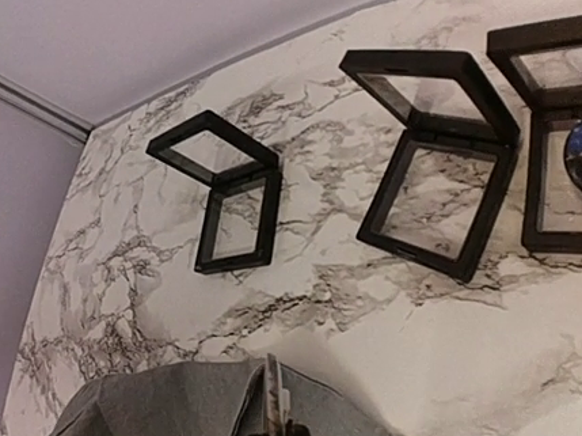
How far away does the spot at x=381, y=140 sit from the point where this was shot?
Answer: 0.282 meters
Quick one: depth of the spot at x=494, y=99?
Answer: 0.185 meters
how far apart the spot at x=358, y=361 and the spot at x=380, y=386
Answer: 0.019 meters
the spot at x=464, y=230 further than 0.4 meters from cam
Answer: Nope
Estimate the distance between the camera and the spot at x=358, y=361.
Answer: 0.234 meters
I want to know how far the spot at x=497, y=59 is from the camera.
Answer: 0.166 meters
